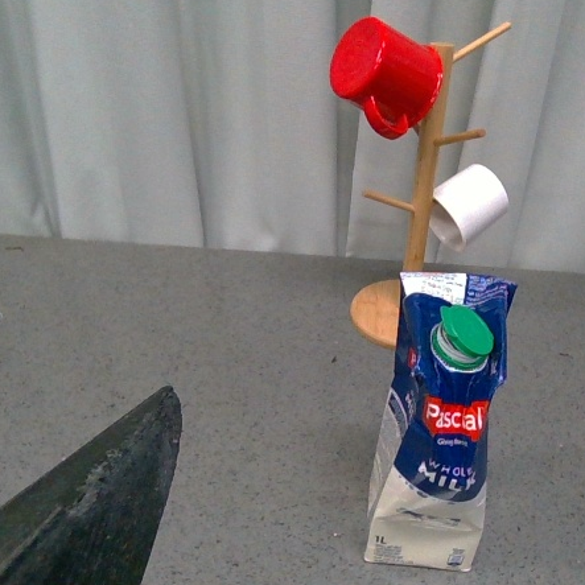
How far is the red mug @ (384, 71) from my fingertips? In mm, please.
370

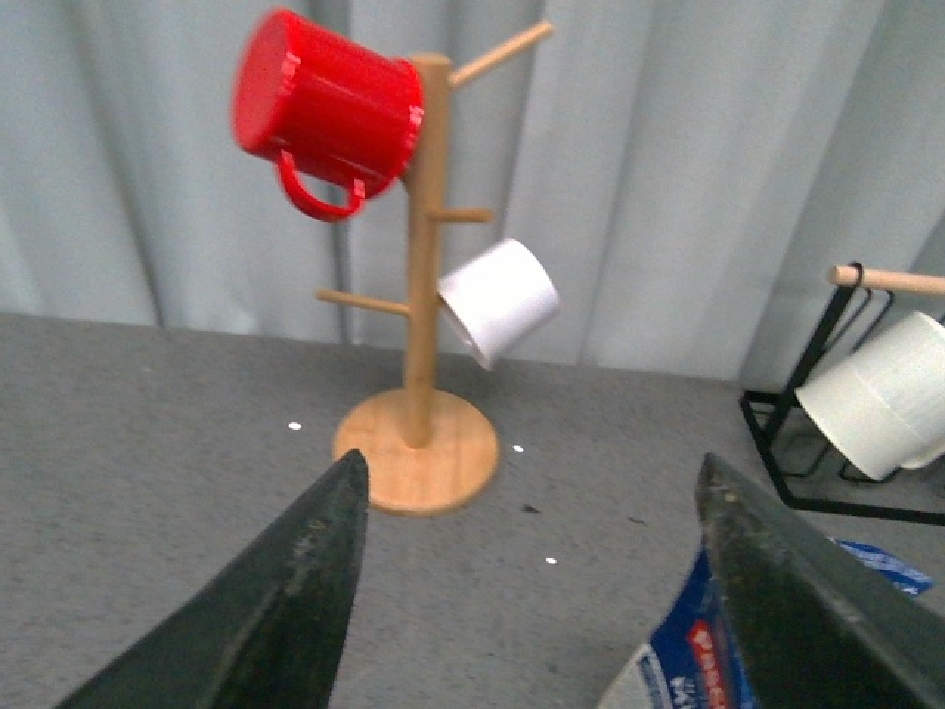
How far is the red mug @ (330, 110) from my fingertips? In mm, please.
222

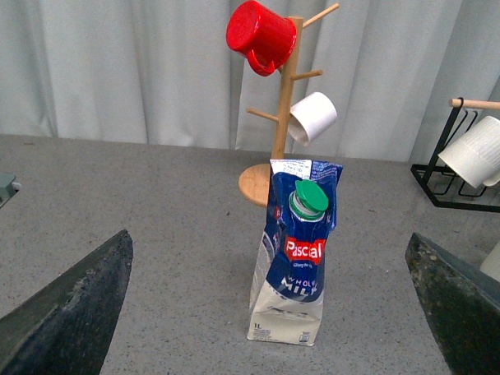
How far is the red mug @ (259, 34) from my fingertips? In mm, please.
368

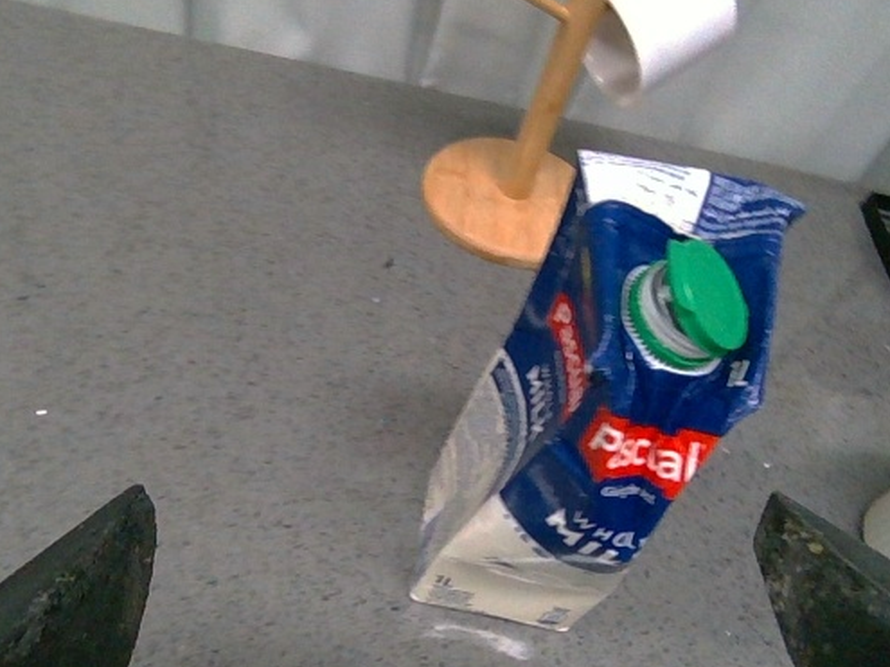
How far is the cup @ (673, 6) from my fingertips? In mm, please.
401

